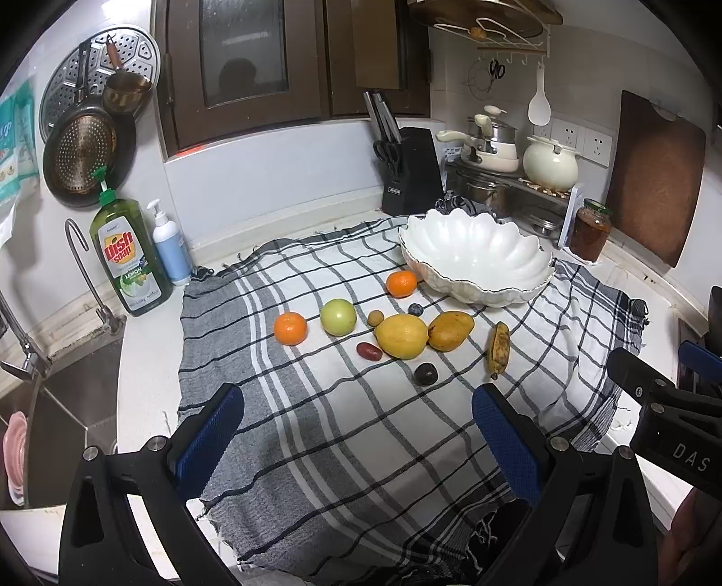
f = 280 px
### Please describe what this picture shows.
The picture shows a kitchen counter covered with a checked cloth, on which several fruits and a white scalloped bowl are placed, with a sink, bottles and cookware around it and black gripper parts in the foreground.

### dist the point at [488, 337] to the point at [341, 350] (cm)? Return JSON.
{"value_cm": 20.4}

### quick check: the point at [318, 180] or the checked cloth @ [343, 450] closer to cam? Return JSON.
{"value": "checked cloth @ [343, 450]"}

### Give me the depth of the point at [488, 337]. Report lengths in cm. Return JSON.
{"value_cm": 35.9}

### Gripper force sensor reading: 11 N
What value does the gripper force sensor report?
11 N

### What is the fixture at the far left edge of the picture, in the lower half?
It is a kitchen sink with a metal tap.

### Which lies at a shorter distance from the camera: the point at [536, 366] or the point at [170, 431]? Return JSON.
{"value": "point at [170, 431]"}

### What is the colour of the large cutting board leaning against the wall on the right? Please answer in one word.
Brown

